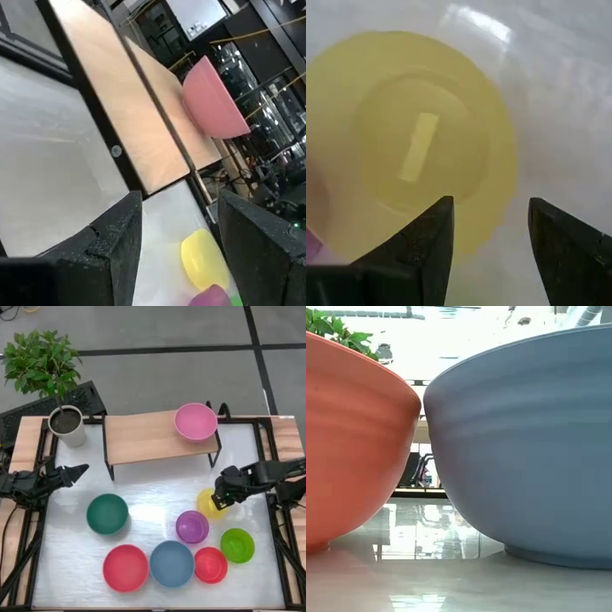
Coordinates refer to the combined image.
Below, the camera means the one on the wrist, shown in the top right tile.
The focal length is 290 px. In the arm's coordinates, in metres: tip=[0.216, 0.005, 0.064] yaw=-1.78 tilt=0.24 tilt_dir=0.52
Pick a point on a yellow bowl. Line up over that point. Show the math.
Yellow bowl: pixel (396, 151)
Spot straight below the gripper: (499, 172)
Gap right in the image ≈ -0.062 m
Gap up in the image ≈ 0.011 m
Image right, in the arm's axes = (cos(yaw), sin(yaw)) = (cos(-1.78), sin(-1.78)) = (-0.208, -0.978)
Image up, in the arm's axes = (-sin(yaw), cos(yaw)) = (0.978, -0.208)
Move = gap right × image right + gap up × image up = -0.062 × (-0.208, -0.978) + 0.011 × (0.978, -0.208) = (0.024, 0.058) m
Goal = tip + move = (0.216, 0.005) + (0.024, 0.058) = (0.240, 0.063) m
Distance to move = √(0.024² + 0.058²) = 0.063 m
Lined up already (within 0.02 m)? 0.063 ≥ 0.02, so no
